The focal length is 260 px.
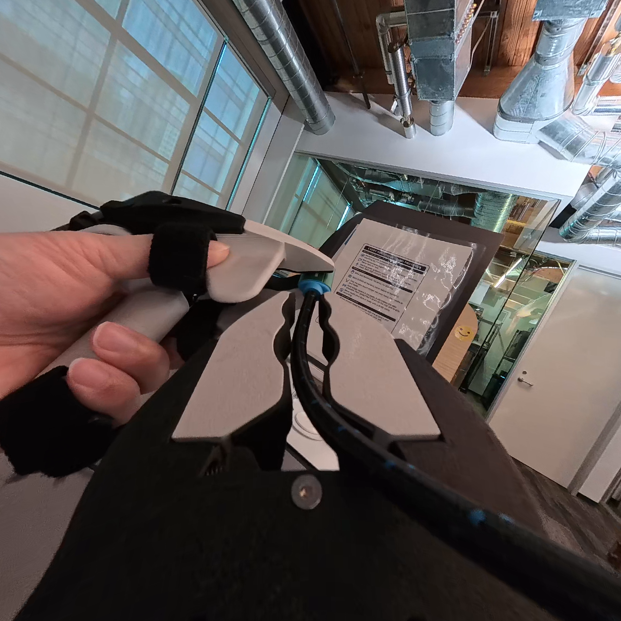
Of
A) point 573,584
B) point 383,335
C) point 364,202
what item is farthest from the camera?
point 364,202

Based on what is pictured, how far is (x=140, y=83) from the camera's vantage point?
2.262m

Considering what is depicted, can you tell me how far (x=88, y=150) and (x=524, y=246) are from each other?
15.161 feet

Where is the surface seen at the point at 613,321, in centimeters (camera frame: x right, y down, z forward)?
(333.4, 11.9, 286.8)

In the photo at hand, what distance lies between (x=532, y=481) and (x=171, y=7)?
5.609 m

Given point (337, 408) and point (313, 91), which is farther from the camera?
point (313, 91)

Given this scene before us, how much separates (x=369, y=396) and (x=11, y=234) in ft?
0.448

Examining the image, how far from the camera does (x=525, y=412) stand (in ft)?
10.277

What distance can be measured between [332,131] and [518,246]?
2802 millimetres

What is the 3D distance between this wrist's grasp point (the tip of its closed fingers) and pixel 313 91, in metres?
3.468

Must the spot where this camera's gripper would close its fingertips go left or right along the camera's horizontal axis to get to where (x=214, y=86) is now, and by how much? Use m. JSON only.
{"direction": "left", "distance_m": 0.998}

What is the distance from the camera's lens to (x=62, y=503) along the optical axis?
0.765ft

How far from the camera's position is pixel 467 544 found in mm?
43

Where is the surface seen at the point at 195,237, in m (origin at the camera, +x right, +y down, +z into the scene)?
(-0.052, -0.033, 0.117)

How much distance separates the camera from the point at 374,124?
2933mm

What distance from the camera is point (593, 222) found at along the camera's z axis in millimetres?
2346

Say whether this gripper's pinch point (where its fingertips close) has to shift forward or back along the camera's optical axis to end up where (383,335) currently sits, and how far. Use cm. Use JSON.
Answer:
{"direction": "back", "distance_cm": 4.8}

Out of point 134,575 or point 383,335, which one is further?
point 383,335

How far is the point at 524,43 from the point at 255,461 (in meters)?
3.599

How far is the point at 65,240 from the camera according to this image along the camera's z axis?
100 millimetres

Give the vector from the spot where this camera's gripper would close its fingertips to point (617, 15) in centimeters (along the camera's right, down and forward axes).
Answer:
(208.2, -199.5, 162.1)

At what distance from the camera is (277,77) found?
123.53 inches

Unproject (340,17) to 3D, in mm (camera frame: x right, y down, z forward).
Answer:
(248, -2402, 2139)

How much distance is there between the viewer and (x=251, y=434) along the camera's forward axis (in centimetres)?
6.6

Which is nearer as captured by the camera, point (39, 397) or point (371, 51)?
point (39, 397)

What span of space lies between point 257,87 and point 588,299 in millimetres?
4559

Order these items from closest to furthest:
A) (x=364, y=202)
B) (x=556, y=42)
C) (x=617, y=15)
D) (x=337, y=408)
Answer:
(x=337, y=408) → (x=556, y=42) → (x=617, y=15) → (x=364, y=202)
